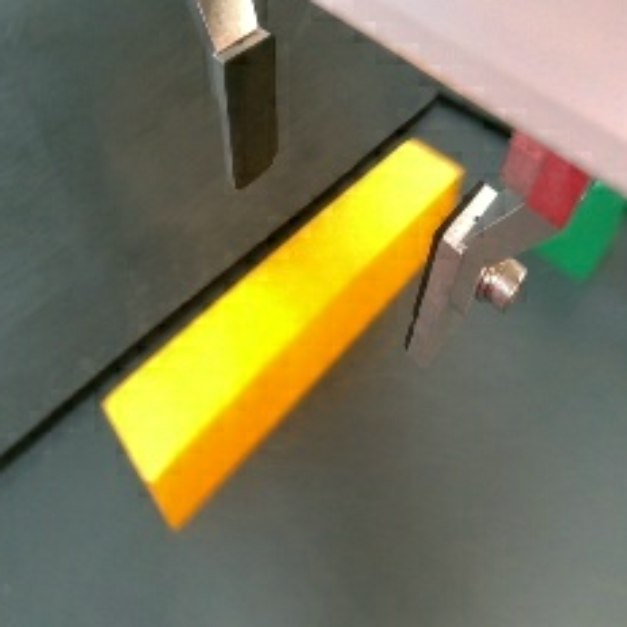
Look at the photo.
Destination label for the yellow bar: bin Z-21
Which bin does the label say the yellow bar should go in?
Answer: The label says the yellow bar should go in bin Z-21.
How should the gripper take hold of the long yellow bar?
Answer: Close the two fingers across its narrow width, near the middle of its length, so it stays balanced.
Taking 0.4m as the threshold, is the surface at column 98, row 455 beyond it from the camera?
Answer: no
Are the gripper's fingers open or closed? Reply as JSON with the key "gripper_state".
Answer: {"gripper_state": "open"}
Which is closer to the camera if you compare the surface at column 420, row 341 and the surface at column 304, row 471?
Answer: the surface at column 420, row 341
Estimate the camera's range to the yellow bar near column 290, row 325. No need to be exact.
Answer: 0.18m
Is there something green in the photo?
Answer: Yes, there is a green object near the right edge, next to a red one.
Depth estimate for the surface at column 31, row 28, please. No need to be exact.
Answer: 0.20m
